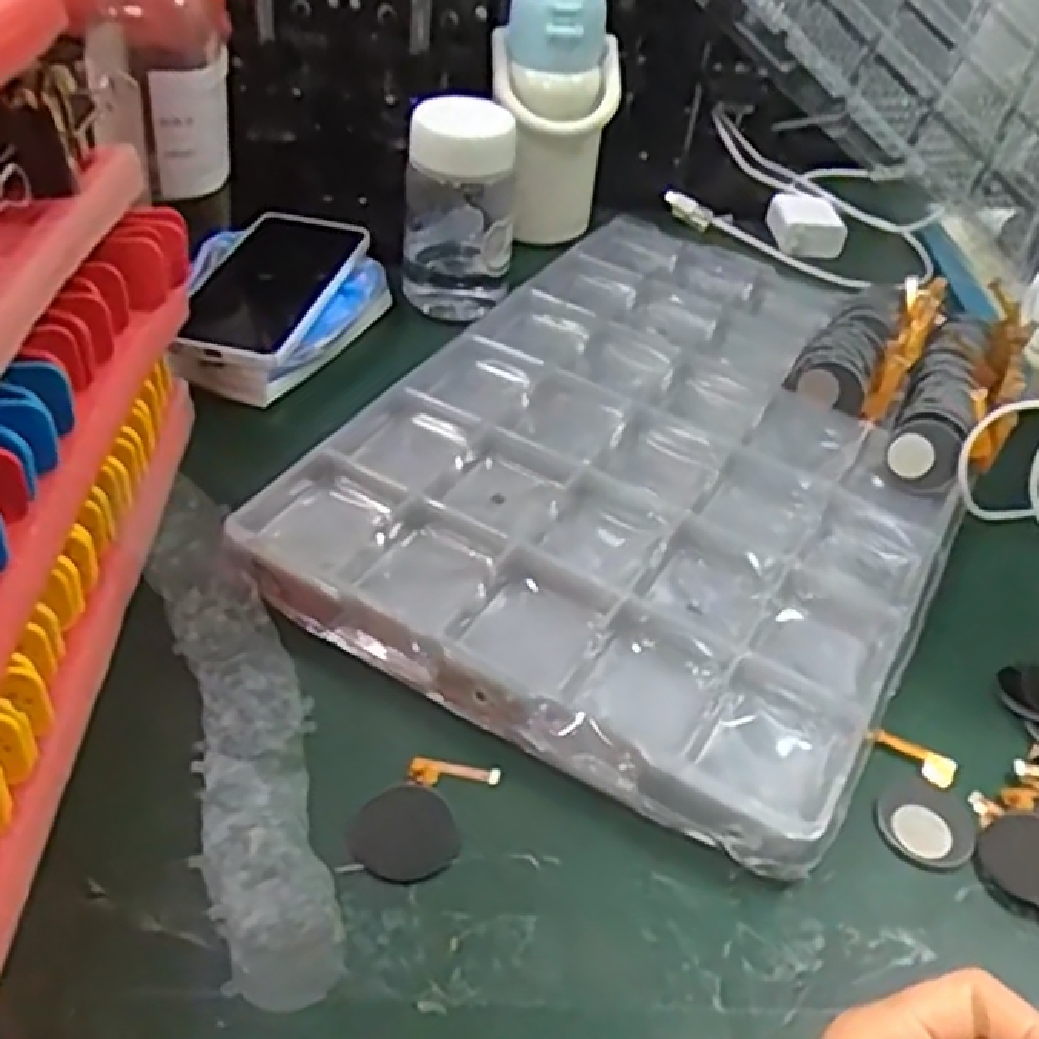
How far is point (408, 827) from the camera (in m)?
0.414
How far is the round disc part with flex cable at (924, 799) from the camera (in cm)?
44.7
